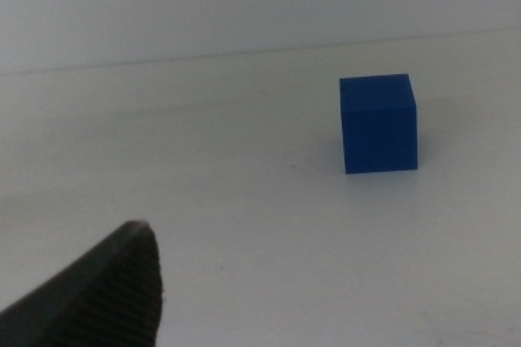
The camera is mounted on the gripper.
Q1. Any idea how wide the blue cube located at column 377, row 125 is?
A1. approximately 5.0 centimeters

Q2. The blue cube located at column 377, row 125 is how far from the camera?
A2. approximately 43.2 centimeters

